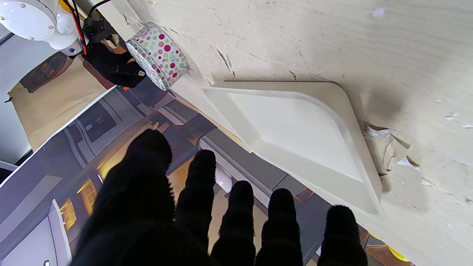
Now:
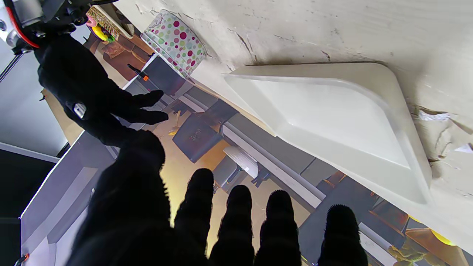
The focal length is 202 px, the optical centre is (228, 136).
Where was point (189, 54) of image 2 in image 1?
[171, 66]
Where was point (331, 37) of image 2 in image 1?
[296, 58]
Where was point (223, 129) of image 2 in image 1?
[200, 143]
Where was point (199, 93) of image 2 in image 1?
[179, 107]
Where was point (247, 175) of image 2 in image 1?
[220, 189]
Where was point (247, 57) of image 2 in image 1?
[225, 72]
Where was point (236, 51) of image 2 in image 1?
[216, 66]
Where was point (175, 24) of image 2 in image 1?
[160, 37]
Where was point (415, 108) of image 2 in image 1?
[364, 125]
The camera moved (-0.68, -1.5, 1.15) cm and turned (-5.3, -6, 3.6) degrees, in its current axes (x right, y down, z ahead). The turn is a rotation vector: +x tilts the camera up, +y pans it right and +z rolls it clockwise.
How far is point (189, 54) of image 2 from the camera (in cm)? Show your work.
Same point in image 1: (171, 66)
Lens distortion: small
Corrected for the turn = (171, 66) rotated by (5.3, 6, -3.6) degrees = (187, 50)
Disparity in y = 50 - 54 = -4 px, too small to triangulate
Depth: about 43.7 cm
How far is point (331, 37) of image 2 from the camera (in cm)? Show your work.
Same point in image 1: (296, 58)
Lens distortion: small
Corrected for the turn = (296, 58) rotated by (5.3, 6, -3.6) degrees = (318, 27)
Disparity in x = 318 - 331 = -13 px
Pixels from centre = 318 - 228 = 90 px
Depth = (focal length * move right - pixels from centre * move ahead) / disparity = (202 * (-0.68) - 90 * 1.15) / (-13) = (-137.36 - 103.5) / (-13) = -240.86 / (-13) = 18.5 cm
